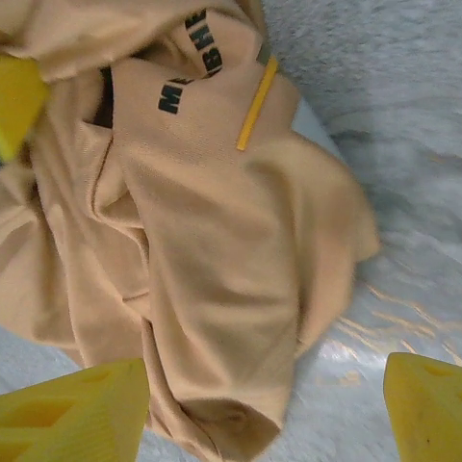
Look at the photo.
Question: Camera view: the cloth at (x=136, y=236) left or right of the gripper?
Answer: left

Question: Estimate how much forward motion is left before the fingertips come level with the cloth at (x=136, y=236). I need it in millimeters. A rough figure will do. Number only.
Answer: 50

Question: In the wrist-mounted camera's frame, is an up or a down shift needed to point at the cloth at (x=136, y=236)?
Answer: up

